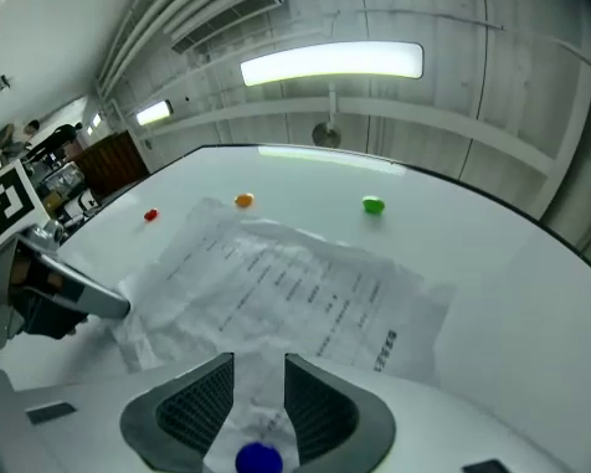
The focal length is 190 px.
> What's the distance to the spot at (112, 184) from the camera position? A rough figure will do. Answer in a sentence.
I'd say 102 in.
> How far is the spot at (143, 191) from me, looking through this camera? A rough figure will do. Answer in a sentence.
It's about 15 in away.
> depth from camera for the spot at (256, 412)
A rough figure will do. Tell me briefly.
Estimated at 3 in.
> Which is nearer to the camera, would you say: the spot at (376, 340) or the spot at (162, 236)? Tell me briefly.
The spot at (376, 340), it seems.
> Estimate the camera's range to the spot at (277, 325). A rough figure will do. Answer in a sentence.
The camera is 5 in from the spot at (277, 325).
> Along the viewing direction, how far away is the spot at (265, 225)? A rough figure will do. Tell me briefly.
Roughly 9 in from the viewpoint.
